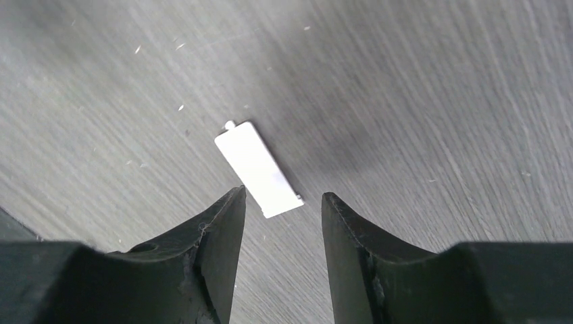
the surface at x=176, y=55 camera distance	0.146 meters
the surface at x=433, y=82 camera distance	0.139 meters
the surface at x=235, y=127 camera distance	0.161 meters
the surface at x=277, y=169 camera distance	0.170 meters
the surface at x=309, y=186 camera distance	0.175 meters
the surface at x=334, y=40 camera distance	0.135 meters
